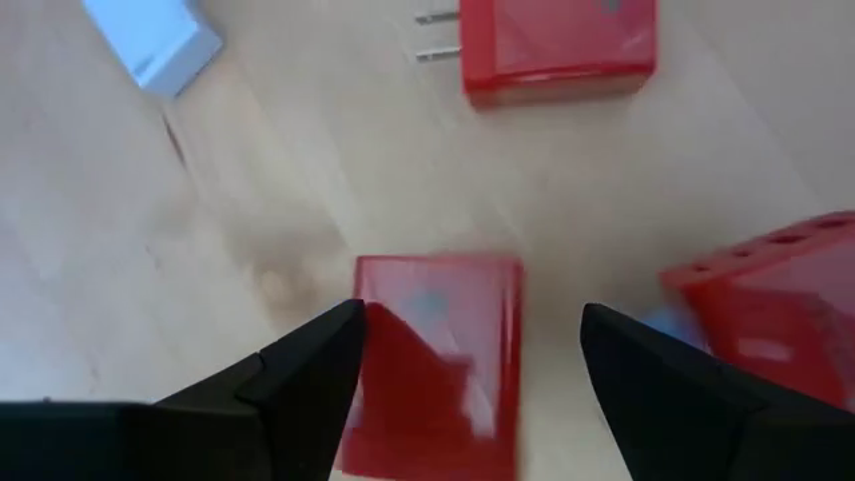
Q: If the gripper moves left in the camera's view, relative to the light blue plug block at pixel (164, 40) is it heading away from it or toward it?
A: toward it
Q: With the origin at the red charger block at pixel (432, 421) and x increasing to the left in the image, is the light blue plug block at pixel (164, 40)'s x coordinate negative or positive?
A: positive
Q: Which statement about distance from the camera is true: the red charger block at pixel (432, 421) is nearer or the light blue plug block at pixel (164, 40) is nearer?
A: the red charger block is nearer
